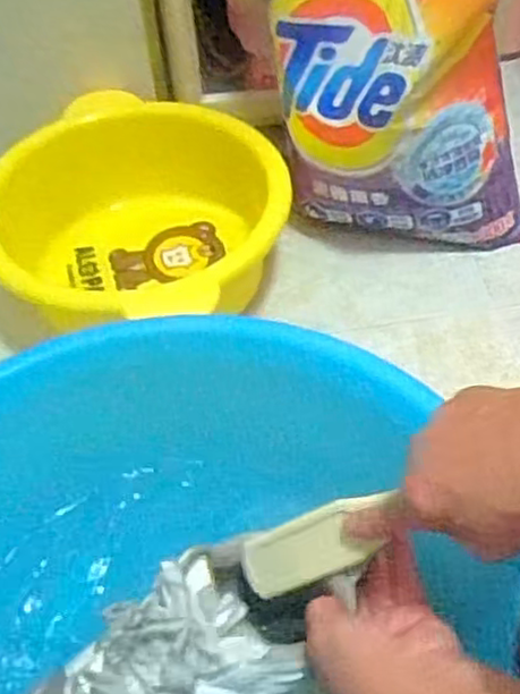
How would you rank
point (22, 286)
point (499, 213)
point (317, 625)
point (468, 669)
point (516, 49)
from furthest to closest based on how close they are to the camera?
point (516, 49)
point (499, 213)
point (22, 286)
point (317, 625)
point (468, 669)

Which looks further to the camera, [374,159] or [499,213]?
[499,213]

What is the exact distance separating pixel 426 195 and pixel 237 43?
11.29 inches

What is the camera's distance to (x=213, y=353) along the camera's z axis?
1.743 ft

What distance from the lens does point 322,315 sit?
0.72 meters

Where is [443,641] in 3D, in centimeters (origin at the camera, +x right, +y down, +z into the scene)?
(9.0, 14.5, 38.0)

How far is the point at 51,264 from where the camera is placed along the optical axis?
2.742ft

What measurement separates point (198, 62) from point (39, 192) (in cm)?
22.9

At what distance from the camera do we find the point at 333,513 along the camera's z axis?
0.45 m

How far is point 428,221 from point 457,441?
41.9 cm

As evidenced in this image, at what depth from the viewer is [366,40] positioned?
0.63 meters

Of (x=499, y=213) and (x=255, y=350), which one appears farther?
(x=499, y=213)

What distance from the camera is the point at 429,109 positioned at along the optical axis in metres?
0.63

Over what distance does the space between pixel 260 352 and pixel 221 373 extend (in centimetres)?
3.2

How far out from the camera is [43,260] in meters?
0.83

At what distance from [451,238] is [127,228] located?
0.34m

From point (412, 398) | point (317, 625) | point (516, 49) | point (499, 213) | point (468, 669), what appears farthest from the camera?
point (516, 49)

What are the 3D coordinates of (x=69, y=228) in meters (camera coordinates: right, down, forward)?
(-0.195, -0.122, 0.820)

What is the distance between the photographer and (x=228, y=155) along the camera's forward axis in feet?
2.59

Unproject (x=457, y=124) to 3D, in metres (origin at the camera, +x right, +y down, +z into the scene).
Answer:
(0.169, -0.190, 0.658)

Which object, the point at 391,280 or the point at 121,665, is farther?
the point at 391,280

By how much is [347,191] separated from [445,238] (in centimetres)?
11.8

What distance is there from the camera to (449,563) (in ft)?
1.39
